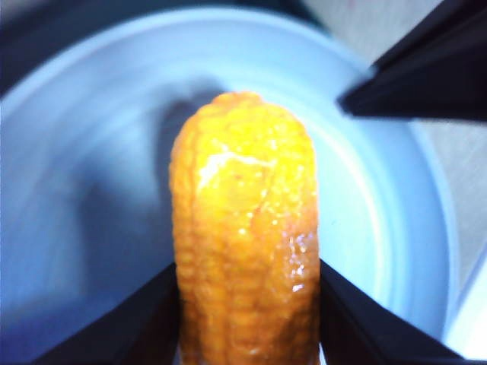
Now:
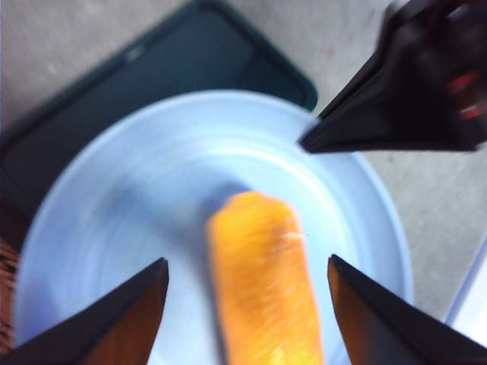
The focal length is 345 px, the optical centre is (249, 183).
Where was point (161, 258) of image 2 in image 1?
on the gripper
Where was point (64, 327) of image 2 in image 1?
on the gripper
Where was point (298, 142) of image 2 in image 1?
[339, 99]
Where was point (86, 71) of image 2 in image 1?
out of view
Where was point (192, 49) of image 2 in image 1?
out of view
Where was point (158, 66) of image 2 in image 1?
out of view
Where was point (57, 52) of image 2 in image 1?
out of view
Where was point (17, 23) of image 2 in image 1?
out of view
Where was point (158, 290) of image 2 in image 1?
on the gripper
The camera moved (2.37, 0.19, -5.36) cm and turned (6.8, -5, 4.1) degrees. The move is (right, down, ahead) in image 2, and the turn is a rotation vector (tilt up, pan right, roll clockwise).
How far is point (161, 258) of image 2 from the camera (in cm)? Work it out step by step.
Match in image 1: it moves with the camera, so can't triangulate
Depth ~ 12.0 cm
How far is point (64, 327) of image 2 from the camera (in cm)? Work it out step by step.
Match in image 1: it moves with the camera, so can't triangulate
Depth ~ 7.9 cm
